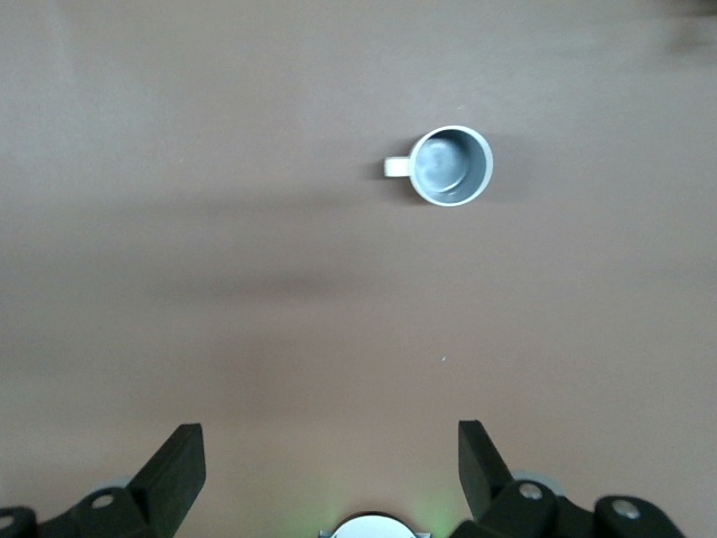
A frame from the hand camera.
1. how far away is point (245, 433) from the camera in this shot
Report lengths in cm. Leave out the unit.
67.2
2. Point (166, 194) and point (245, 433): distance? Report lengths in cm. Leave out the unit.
37.6
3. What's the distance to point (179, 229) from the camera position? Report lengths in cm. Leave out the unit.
58.0
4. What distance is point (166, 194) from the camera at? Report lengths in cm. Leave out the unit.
56.7
